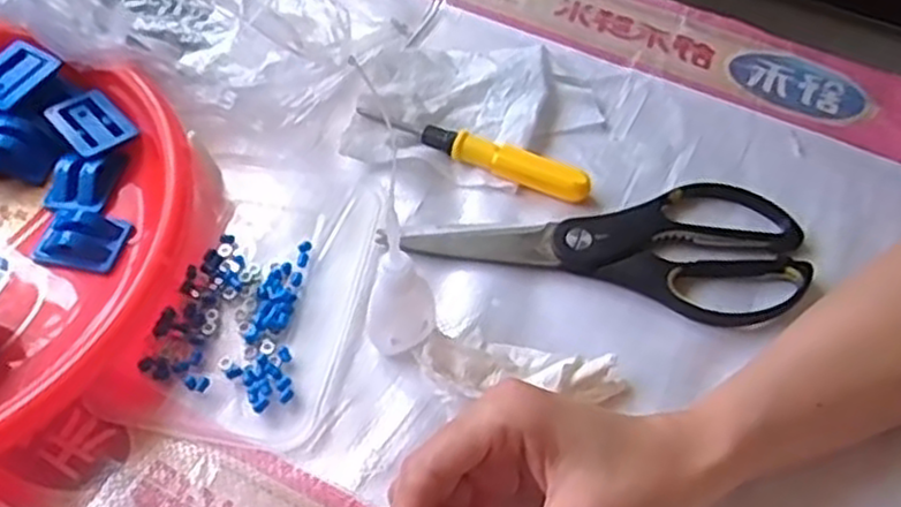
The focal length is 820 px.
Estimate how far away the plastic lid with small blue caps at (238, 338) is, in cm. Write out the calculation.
Edge pixels: (364, 169), (210, 438)
Physical size across the view: about 15.9 cm
Size in pixels = sqrt((364 - 210)^2 + (438 - 169)^2) = 310 px
Distance from the camera = focal length * physical size / size in pixels = 820 * 15.9 / 310 = 42.1 cm
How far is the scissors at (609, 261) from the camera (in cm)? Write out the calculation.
Edge pixels: (401, 237), (761, 323)
Physical size across the view: about 20.2 cm
Size in pixels = sqrt((761 - 401)^2 + (323 - 237)^2) = 370 px
Distance from the camera = focal length * physical size / size in pixels = 820 * 20.2 / 370 = 44.8 cm
